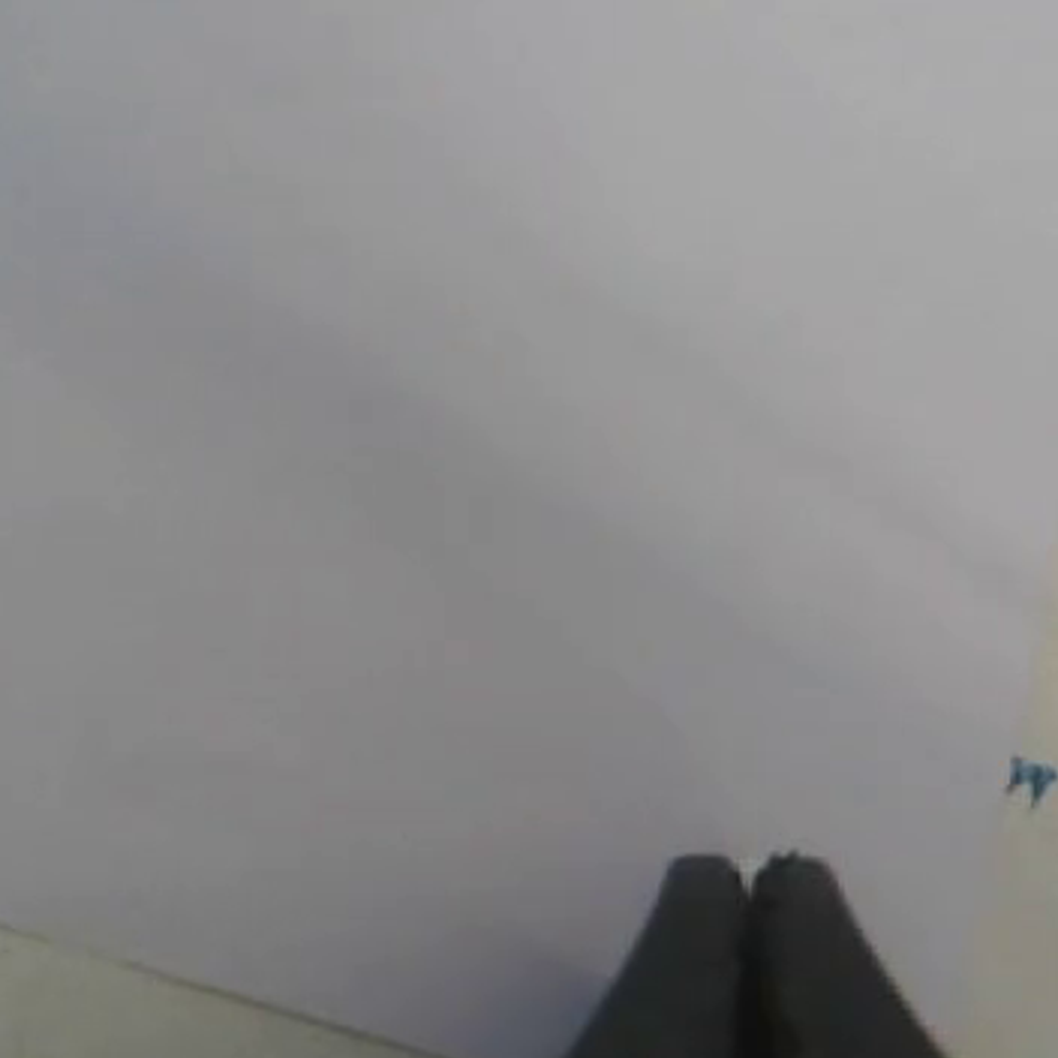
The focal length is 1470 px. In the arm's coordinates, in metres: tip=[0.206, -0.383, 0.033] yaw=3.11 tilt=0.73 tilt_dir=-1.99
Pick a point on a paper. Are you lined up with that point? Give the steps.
Paper: pixel (428, 413)
Going straight down, the gripper lands at: (732, 969)
Error right in the image ≈ -0.028 m
Error up in the image ≈ 0.046 m
Image right, in the arm's axes = (cos(yaw), sin(yaw)) = (cos(3.11), sin(3.11)) = (-1.000, 0.032)
Image up, in the arm's axes = (-sin(yaw), cos(yaw)) = (-0.032, -1.000)
Move = error right * image right + error up * image up = -0.028 * (-1.000, 0.032) + 0.046 * (-0.032, -1.000) = (0.027, -0.047) m
Goal = tip + move = (0.206, -0.383) + (0.027, -0.047) = (0.233, -0.430) m
Distance to move = sqrt(0.027^2 + (-0.047)^2) = 0.054 m
Lined up (within 0.02 m)? 0.054 >= 0.02, so no
